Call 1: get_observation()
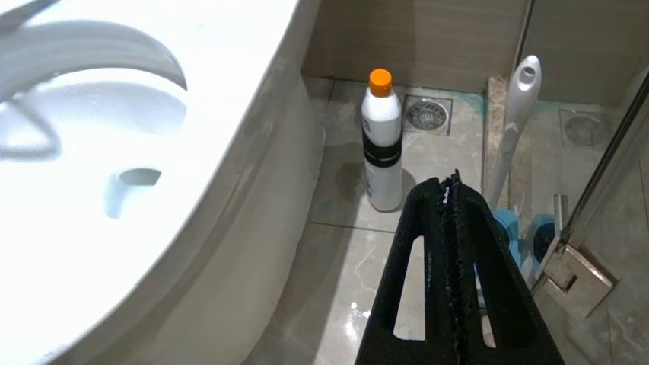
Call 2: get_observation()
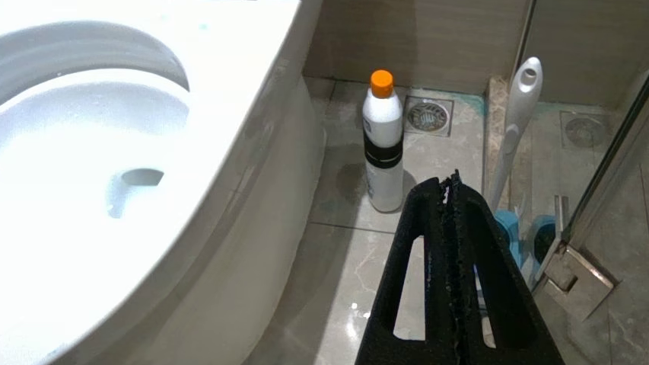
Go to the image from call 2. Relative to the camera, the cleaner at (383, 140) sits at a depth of 74.2 centimetres.
